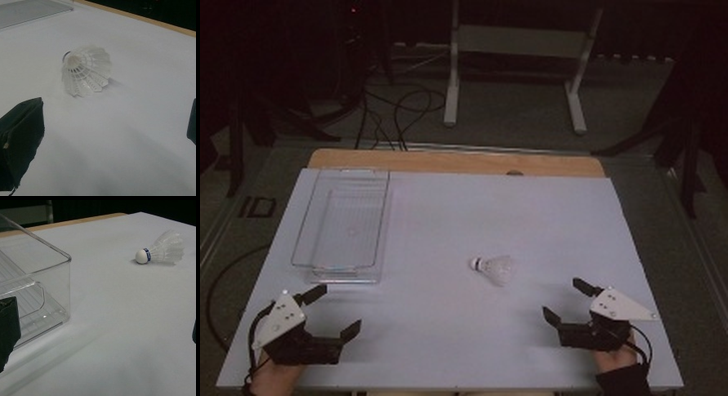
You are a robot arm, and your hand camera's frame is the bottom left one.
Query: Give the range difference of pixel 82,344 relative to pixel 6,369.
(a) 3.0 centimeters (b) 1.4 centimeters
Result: (a) 3.0 centimeters
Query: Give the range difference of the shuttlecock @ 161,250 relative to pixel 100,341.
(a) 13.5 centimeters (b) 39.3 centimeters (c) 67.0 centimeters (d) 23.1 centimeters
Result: (a) 13.5 centimeters
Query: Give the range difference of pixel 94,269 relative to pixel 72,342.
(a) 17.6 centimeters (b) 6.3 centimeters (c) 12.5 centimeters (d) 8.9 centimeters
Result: (c) 12.5 centimeters
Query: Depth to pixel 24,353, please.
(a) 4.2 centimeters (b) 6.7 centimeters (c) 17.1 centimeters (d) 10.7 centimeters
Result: (c) 17.1 centimeters
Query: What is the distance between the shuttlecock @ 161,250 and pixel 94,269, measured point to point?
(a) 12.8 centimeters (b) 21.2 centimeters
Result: (a) 12.8 centimeters
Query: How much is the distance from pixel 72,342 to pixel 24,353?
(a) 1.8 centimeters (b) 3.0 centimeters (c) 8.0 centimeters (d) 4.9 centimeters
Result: (d) 4.9 centimeters
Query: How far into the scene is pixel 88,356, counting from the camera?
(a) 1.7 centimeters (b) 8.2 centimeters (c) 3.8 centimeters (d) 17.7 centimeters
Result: (d) 17.7 centimeters
